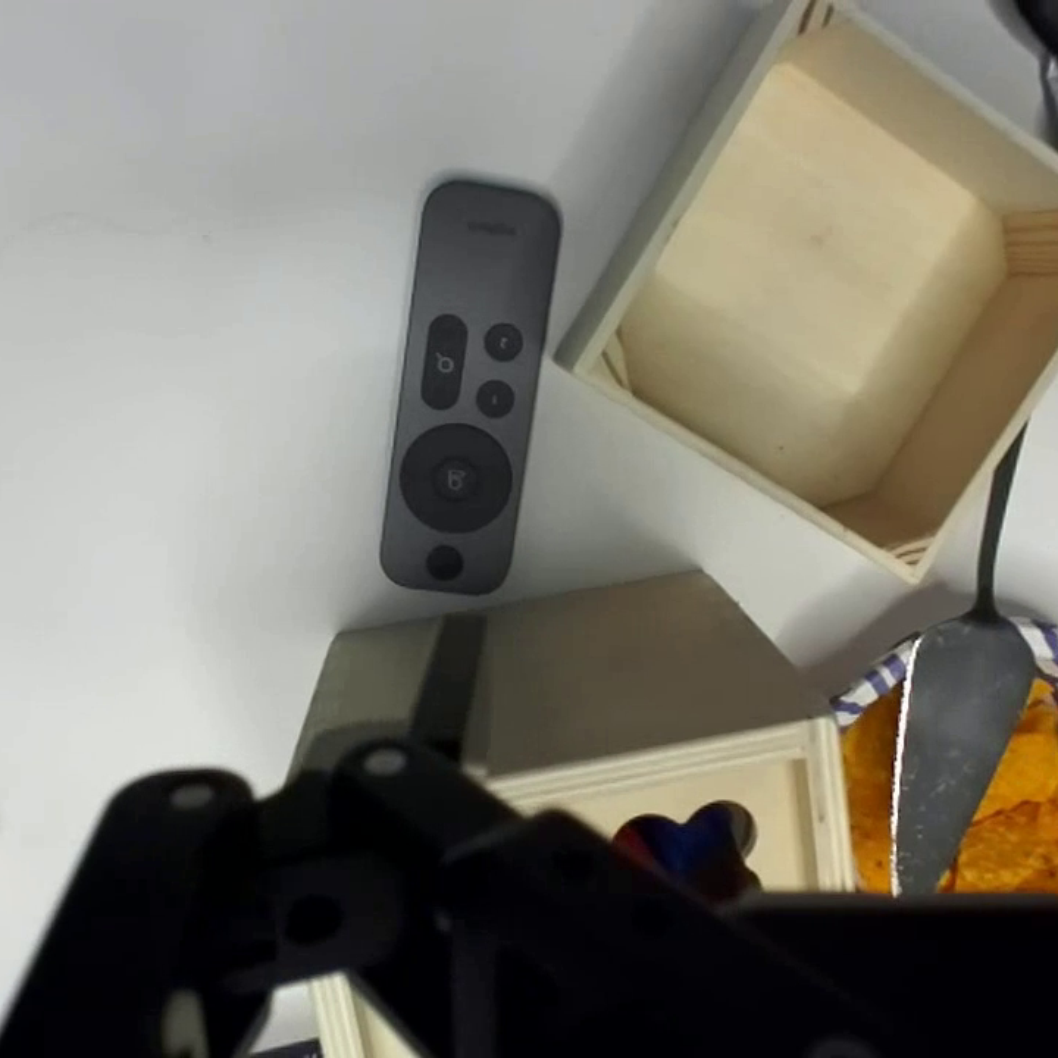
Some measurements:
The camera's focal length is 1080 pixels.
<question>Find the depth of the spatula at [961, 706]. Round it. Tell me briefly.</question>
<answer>38cm, roughly.</answer>
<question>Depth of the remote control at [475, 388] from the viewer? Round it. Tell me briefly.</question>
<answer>Maybe 37cm.</answer>
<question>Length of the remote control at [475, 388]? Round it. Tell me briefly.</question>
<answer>Best guess, 14cm.</answer>
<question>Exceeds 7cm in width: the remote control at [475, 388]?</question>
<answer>no</answer>
